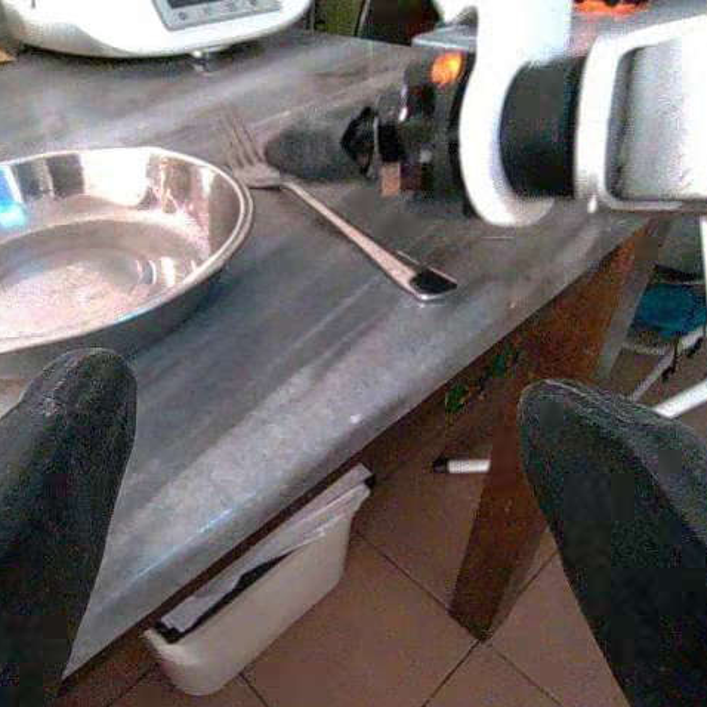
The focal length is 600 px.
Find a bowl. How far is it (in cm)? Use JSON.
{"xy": [11, 265], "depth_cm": 25.1}
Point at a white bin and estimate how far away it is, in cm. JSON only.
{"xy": [206, 658], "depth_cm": 70.4}
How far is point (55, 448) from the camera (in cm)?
7.0
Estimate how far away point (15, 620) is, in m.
0.06
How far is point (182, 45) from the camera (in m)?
0.51
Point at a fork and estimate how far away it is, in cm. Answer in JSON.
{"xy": [419, 280], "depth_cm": 23.1}
